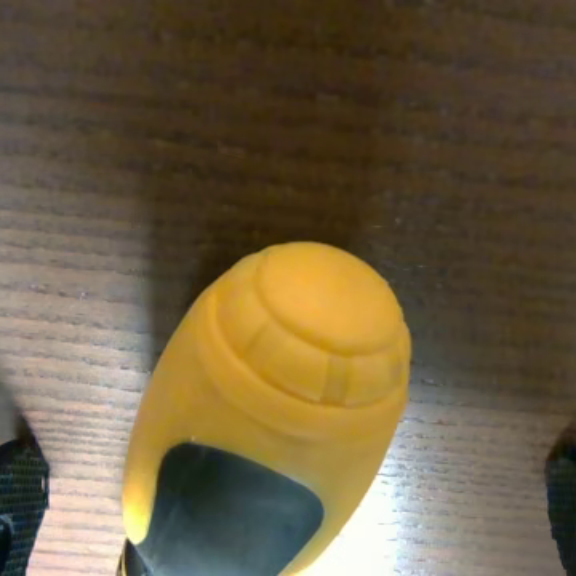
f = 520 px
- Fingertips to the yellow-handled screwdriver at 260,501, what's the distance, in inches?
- Looks like 1.6 inches.
